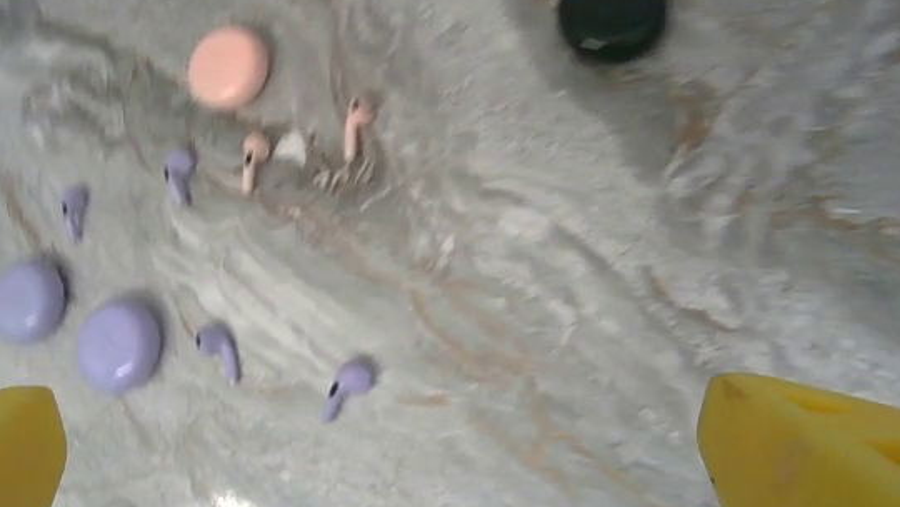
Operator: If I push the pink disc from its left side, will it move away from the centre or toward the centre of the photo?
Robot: Toward the centre
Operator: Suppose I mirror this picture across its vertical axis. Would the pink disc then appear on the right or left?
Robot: Right
